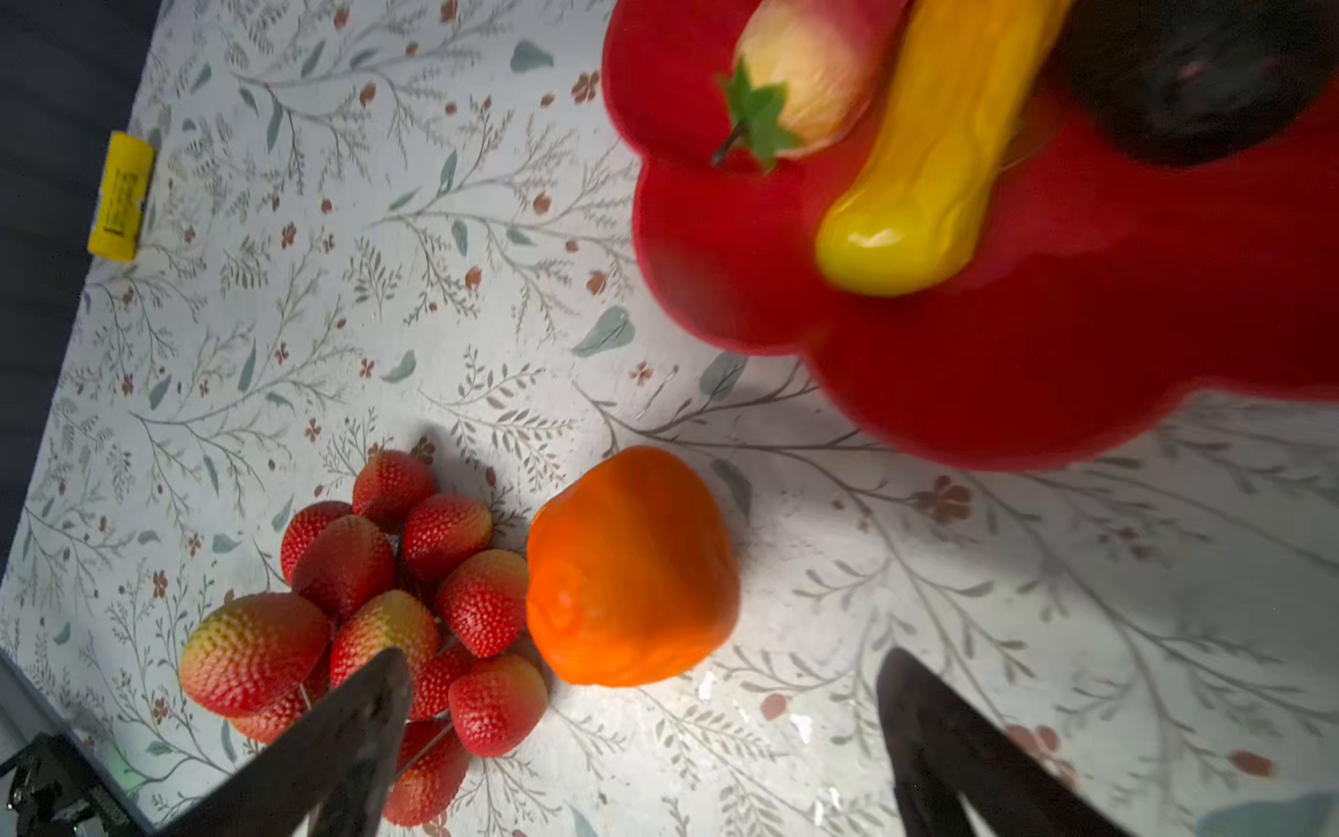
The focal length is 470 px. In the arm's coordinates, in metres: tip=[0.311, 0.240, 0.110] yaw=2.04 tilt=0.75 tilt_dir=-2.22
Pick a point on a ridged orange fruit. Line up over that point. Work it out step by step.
Ridged orange fruit: at (630, 566)
Spot straight below the gripper: (698, 624)
Gap right in the image ≈ -0.016 m
Gap up in the image ≈ 0.016 m
Image right, in the arm's axes = (cos(yaw), sin(yaw)) = (cos(2.04), sin(2.04)) = (-0.452, 0.892)
Image up, in the arm's axes = (-sin(yaw), cos(yaw)) = (-0.892, -0.452)
Move = gap right * image right + gap up * image up = -0.016 * (-0.452, 0.892) + 0.016 * (-0.892, -0.452) = (-0.007, -0.022) m
Target = tip + move = (0.311, 0.240) + (-0.007, -0.022) = (0.304, 0.218) m
Distance to move = sqrt((-0.007)^2 + (-0.022)^2) = 0.023 m
Lined up before the move (within 0.02 m)? 0.023 >= 0.02, so no
